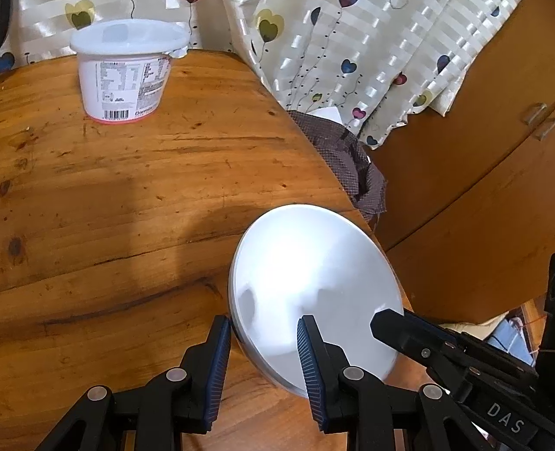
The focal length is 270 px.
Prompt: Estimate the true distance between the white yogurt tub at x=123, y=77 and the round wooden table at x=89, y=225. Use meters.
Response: 0.13 meters

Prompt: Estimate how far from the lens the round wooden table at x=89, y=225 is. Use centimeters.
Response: 16 centimeters

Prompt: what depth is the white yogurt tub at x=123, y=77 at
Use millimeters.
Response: 177 millimeters

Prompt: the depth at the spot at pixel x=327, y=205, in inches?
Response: 11 inches

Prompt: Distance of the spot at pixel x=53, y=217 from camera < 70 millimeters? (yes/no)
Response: no

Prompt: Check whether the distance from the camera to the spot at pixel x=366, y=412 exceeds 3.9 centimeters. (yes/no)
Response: yes

